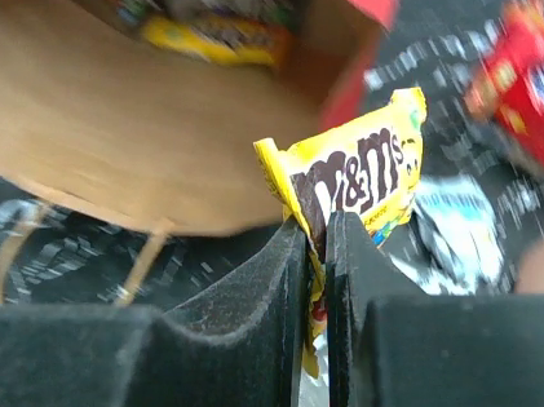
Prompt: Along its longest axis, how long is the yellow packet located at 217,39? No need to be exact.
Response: Approx. 13 centimeters

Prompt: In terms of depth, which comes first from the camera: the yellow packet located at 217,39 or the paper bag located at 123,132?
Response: The paper bag

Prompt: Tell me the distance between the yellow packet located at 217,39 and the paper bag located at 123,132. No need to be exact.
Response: Approx. 13 centimeters

